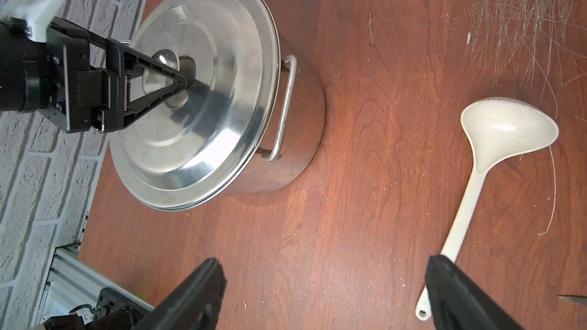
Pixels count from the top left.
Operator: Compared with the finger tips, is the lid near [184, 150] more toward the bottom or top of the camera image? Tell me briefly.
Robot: The lid near [184, 150] is nearer the top of the camera image than the finger tips.
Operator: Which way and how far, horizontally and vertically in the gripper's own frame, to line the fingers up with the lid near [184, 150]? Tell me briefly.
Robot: It's 154 mm to the left and 45 mm down.
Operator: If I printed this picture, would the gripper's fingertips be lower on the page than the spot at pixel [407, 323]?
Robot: No.
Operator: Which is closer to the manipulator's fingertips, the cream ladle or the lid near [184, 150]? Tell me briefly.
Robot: It would be the lid.
